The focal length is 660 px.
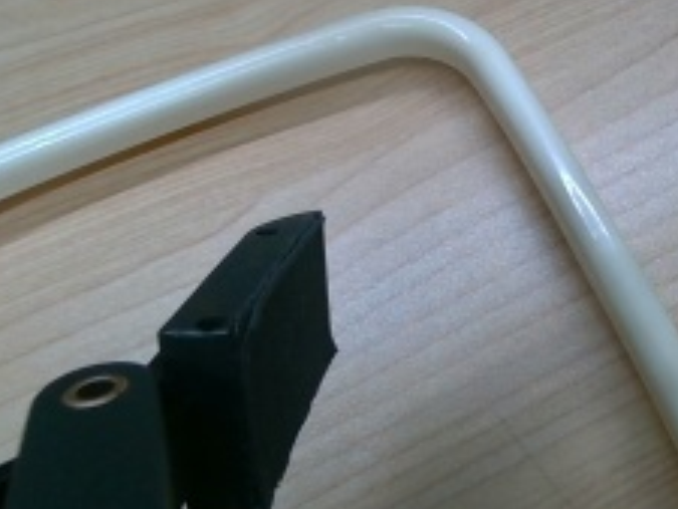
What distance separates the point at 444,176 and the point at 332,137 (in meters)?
0.030

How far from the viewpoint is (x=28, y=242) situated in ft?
0.560

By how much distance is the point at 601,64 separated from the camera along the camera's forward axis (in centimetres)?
15.5

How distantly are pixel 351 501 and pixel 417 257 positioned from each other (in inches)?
2.04

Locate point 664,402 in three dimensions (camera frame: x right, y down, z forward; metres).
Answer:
(0.061, 0.028, 0.116)

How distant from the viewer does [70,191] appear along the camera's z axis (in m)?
0.174

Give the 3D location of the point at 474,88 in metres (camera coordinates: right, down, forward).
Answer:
(0.034, -0.042, 0.161)

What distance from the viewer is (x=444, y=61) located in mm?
166

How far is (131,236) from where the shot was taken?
16.5cm

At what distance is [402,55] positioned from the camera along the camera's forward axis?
6.37 inches

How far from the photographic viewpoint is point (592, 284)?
0.436 feet

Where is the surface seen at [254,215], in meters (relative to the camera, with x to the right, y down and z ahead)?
(-0.019, -0.009, 0.160)

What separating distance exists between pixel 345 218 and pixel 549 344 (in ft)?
0.180

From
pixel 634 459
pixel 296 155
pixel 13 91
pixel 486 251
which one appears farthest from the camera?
pixel 13 91

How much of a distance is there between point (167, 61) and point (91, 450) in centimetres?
14.2

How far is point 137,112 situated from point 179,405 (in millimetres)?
105

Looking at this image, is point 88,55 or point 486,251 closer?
point 486,251

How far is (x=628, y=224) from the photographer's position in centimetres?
13.7

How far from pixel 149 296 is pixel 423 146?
7.2 cm

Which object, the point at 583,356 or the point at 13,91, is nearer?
the point at 583,356

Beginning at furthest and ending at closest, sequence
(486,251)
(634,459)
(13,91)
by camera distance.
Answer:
(13,91) → (486,251) → (634,459)

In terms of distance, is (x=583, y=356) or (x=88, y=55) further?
(x=88, y=55)

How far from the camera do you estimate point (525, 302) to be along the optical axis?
13.6 centimetres
